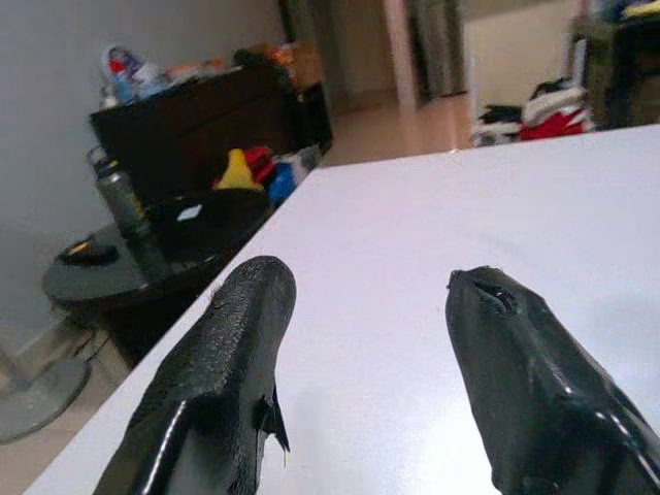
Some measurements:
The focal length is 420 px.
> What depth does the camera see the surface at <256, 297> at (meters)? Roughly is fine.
It's 0.08 m away.
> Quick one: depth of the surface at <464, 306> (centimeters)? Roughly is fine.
Roughly 9 cm from the viewpoint.
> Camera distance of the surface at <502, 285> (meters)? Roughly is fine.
The camera is 0.08 m from the surface at <502, 285>.
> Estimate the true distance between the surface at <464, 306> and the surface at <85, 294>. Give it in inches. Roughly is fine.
Roughly 45 in in a straight line.
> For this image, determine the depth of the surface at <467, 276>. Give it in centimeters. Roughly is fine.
Looks like 9 cm.
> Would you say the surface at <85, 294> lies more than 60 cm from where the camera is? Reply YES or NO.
YES.
